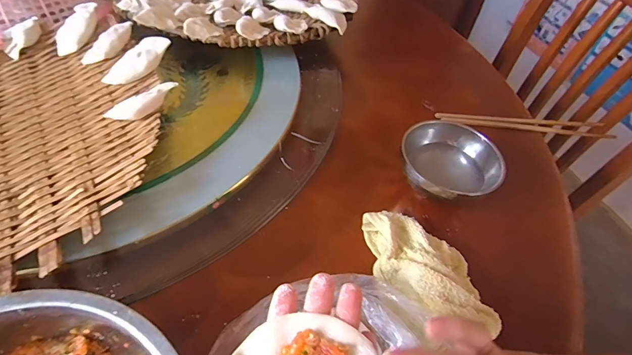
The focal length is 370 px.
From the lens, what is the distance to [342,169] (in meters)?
0.46

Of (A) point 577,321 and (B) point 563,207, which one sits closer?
(A) point 577,321

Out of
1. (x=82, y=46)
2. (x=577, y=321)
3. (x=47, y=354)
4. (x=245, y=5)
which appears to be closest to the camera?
(x=47, y=354)

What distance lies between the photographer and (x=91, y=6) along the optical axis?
1.534ft

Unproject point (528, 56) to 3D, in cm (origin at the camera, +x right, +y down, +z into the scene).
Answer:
(97.9, -56.0, 173.4)

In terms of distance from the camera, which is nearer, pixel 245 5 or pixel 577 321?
pixel 577 321

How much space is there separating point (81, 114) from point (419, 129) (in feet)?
1.25

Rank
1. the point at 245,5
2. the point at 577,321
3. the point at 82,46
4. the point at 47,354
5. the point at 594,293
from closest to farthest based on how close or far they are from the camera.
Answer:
the point at 47,354 < the point at 577,321 < the point at 82,46 < the point at 245,5 < the point at 594,293

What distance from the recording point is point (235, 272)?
353 mm

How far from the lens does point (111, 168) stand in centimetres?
34.5

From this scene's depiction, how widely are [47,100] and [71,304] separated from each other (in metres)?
0.27

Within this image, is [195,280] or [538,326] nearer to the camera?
[195,280]

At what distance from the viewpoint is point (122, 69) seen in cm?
41.2

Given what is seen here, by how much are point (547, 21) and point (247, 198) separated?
1818 mm

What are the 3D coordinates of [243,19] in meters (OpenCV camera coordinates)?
(-0.095, -0.208, 0.487)

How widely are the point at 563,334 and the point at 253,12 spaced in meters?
0.55

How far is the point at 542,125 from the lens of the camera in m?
0.56

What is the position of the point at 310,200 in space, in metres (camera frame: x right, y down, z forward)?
(-0.006, 0.026, 0.424)

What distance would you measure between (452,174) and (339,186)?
135mm

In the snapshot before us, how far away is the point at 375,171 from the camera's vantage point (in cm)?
45.2

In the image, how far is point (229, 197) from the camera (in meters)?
0.37

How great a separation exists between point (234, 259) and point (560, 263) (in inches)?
14.10

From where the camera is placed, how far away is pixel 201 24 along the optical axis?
46.5cm
